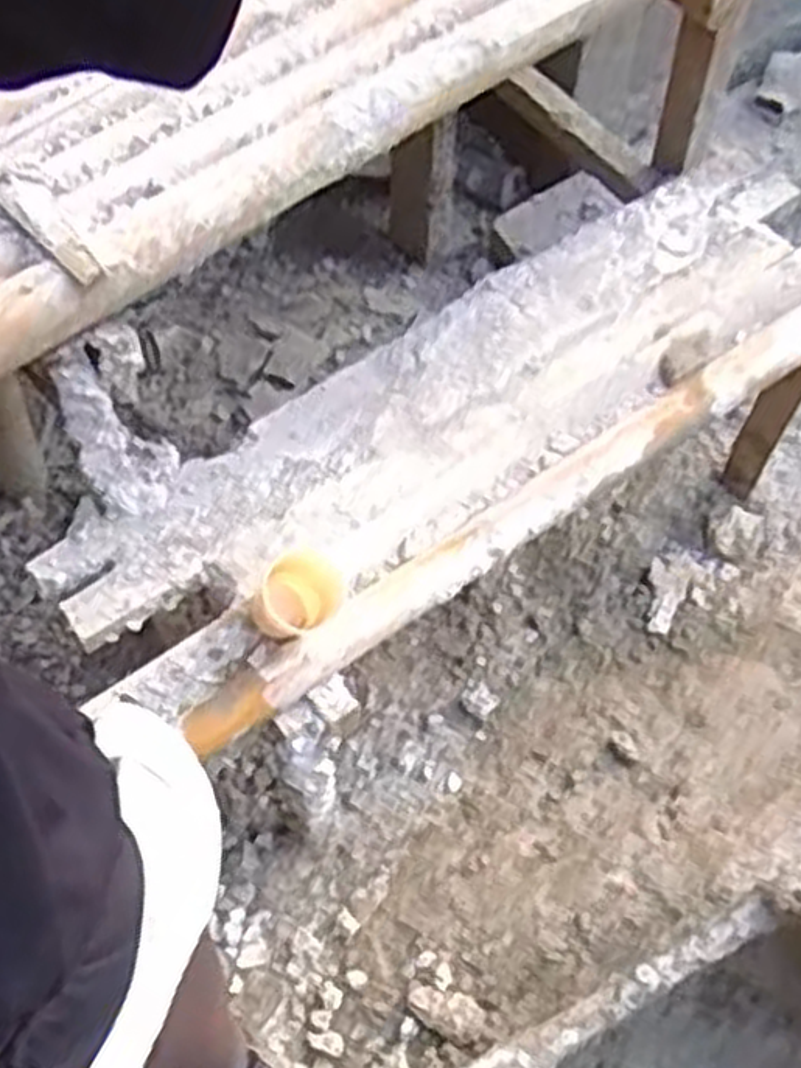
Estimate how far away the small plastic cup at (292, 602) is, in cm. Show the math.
Endpoints: (256, 627), (332, 566)
True size ≈ 9.3 cm
Size in pixels = √((332 − 256)² + (627 − 566)²) = 97 px
Focal length ≈ 1140 px
Distance = focal length × true size ÷ size in pixels = 1140 × 9.3 ÷ 97 = 109.3 cm
